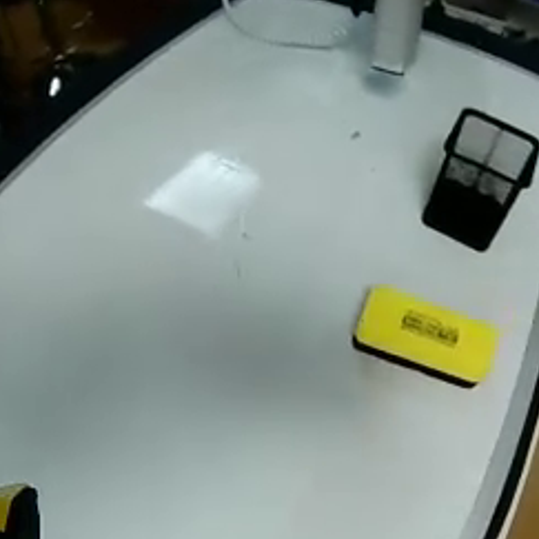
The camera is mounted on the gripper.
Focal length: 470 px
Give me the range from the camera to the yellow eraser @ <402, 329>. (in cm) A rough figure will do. 35 centimeters, roughly.
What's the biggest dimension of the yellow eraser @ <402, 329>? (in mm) around 107 millimeters
